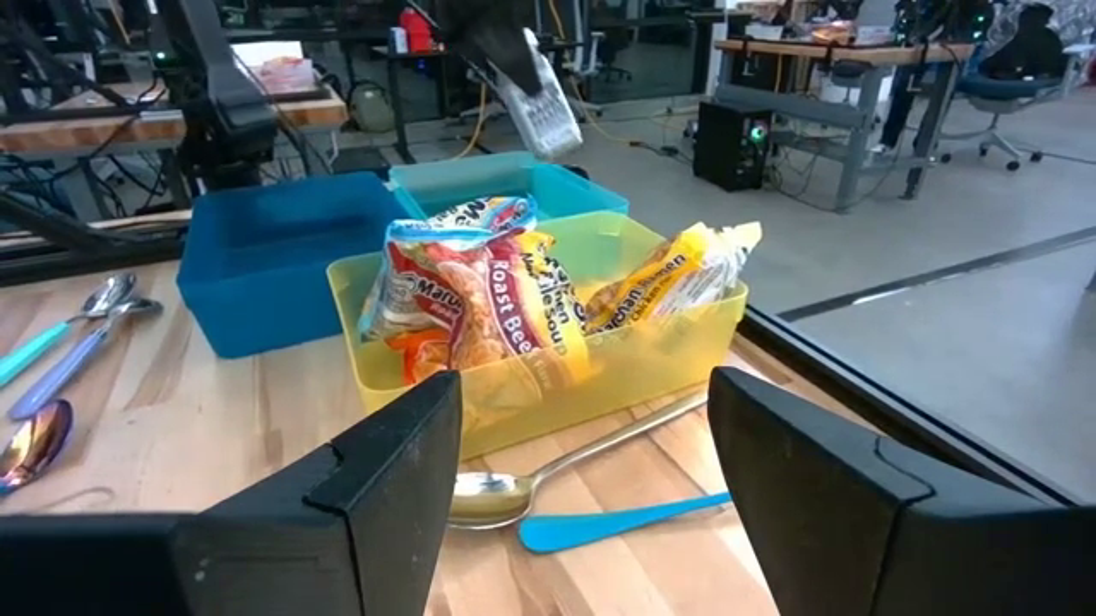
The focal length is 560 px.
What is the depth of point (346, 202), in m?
0.642
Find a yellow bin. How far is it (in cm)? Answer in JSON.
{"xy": [653, 358], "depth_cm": 34.4}
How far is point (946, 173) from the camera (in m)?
3.519
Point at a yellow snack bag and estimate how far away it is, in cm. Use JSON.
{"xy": [687, 276], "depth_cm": 33.0}
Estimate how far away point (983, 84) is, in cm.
329.9
